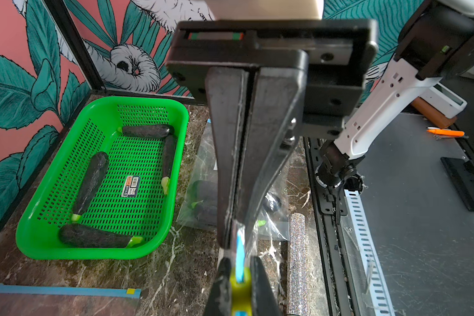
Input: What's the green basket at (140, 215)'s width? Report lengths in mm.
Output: It's about 272 mm across.
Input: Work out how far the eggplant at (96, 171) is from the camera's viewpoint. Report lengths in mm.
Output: I'd say 518 mm.
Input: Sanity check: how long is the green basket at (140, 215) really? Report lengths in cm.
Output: Roughly 38.3 cm.
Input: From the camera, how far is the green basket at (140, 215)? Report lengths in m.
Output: It's 0.496 m away.
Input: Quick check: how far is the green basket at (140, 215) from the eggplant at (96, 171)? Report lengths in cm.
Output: 15.3 cm
